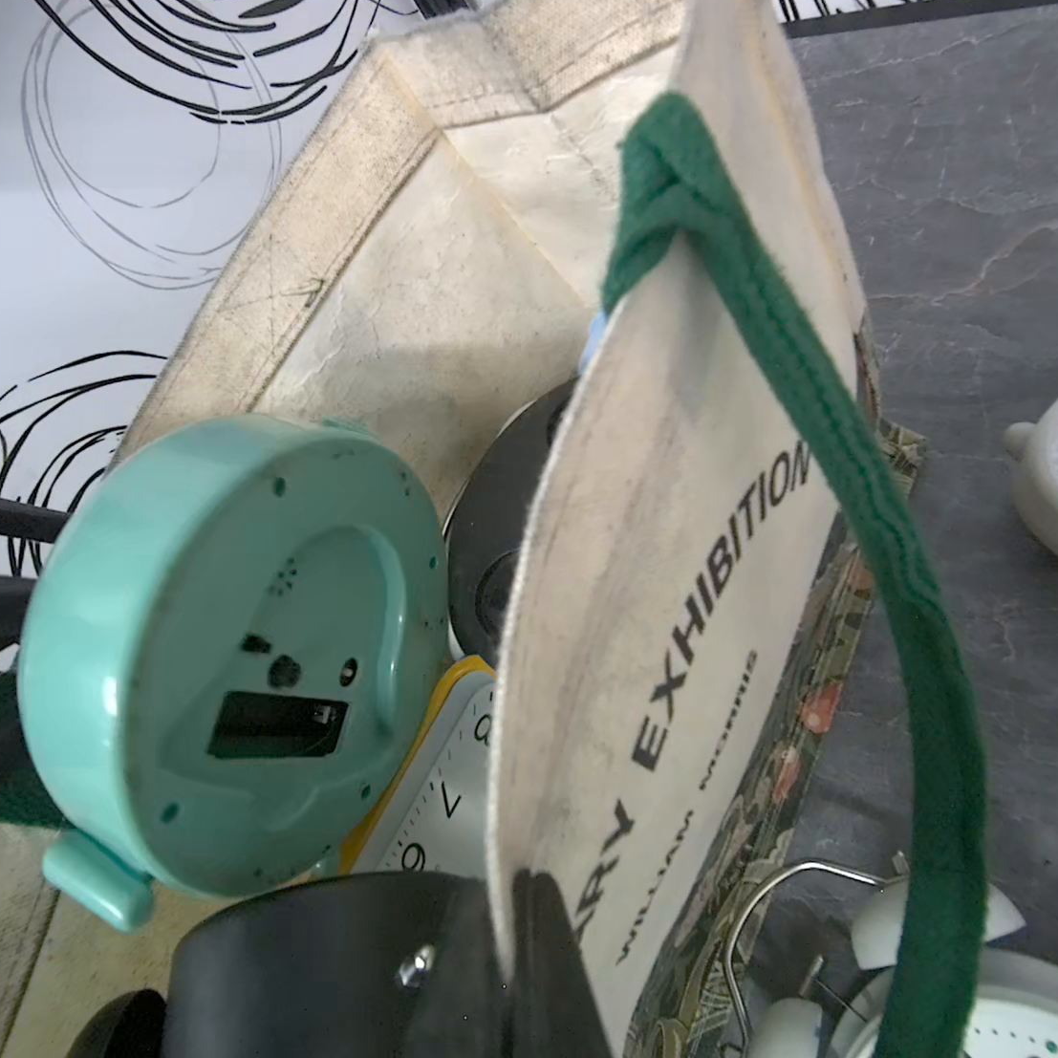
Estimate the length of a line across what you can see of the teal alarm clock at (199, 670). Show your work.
True span ≈ 12.0 cm
Endpoints: (19, 697), (448, 633)
Span in pixels = sqrt((448 - 19)^2 + (697 - 633)^2) = 434 px
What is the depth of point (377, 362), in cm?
24.8
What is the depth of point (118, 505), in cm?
14.1
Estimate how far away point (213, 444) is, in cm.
15.7
